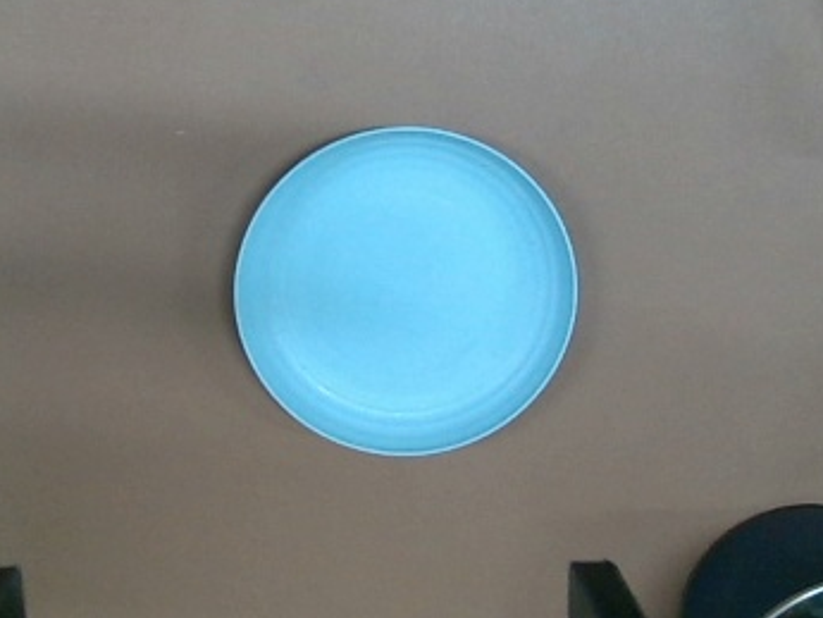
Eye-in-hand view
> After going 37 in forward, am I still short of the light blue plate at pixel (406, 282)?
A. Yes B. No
B
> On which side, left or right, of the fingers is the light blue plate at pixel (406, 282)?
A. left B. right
B
